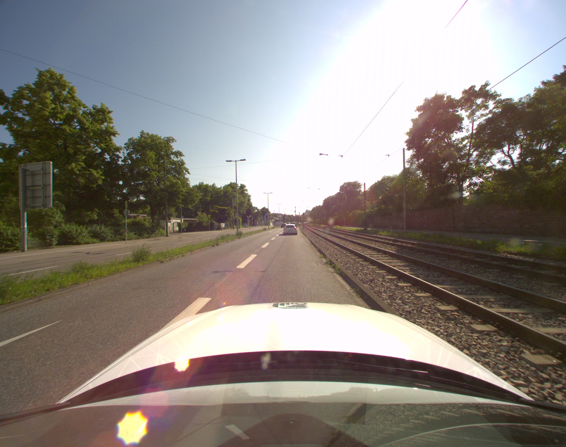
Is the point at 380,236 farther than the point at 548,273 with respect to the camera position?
Yes

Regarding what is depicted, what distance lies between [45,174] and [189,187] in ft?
55.2

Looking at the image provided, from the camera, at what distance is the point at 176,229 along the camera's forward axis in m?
54.5

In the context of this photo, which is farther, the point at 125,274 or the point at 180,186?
the point at 180,186

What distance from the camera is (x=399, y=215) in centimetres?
2984

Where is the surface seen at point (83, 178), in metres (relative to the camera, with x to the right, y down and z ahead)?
(-24.47, -5.24, 25.50)

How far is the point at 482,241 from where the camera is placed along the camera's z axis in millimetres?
11253

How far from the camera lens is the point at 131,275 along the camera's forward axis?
6.41 m

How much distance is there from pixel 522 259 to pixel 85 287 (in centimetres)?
1260

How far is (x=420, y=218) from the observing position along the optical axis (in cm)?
2487

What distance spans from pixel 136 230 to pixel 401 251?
28420 millimetres

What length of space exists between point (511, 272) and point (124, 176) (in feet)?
109

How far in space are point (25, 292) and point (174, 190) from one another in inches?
1022

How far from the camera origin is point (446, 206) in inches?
873

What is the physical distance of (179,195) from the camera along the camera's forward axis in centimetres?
3021

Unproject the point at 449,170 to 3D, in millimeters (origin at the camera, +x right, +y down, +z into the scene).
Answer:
(17151, -5385, 22302)

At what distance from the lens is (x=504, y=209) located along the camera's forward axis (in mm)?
14952

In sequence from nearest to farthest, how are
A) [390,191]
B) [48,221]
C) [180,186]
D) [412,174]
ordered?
[48,221] → [412,174] → [180,186] → [390,191]

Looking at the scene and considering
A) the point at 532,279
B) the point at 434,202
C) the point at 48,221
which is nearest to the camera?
the point at 532,279

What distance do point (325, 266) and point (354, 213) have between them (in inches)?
1813

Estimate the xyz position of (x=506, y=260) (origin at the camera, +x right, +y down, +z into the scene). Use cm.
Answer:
(747, 128, 719)

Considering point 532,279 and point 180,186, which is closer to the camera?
point 532,279

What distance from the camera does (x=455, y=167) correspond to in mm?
20281
